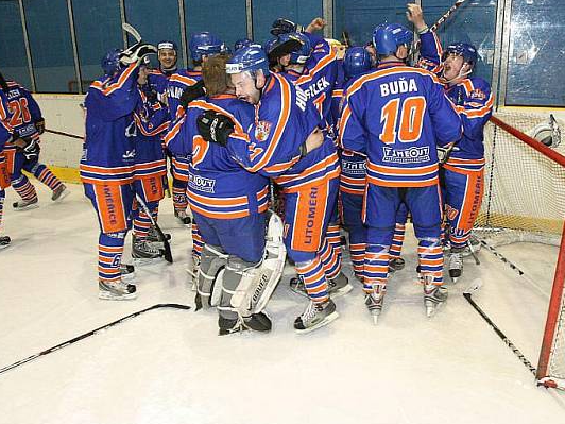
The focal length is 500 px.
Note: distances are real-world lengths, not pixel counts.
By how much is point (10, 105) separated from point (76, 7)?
152 inches

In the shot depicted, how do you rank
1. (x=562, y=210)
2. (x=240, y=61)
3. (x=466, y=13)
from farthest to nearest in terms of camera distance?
(x=466, y=13) > (x=562, y=210) > (x=240, y=61)

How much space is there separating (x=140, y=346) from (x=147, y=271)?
39.5 inches

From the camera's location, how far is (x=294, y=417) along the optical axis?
81.1 inches

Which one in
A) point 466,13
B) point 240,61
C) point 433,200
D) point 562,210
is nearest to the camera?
point 240,61

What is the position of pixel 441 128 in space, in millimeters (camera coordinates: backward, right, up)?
(-2438, 798, 422)

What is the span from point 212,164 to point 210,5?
4.75 metres

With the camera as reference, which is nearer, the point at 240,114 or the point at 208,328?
the point at 240,114

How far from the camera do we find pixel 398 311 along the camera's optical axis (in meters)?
2.80

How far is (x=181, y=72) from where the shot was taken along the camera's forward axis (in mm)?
3181

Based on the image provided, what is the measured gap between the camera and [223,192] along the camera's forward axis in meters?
2.31

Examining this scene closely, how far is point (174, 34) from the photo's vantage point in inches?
269

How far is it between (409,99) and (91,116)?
5.86 ft

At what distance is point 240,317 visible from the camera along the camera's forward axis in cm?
263

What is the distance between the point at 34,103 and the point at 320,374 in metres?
3.79

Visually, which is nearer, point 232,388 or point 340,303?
point 232,388

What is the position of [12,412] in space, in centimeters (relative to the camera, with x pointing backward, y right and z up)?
(-219, -112, -83)

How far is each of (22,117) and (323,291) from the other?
3.31 meters

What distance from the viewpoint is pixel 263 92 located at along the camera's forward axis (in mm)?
2231

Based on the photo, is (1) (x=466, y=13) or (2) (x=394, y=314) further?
(1) (x=466, y=13)

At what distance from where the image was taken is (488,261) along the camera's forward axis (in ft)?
11.1

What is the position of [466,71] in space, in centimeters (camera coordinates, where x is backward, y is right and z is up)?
(-289, 111, 84)

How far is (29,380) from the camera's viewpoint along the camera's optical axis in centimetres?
239
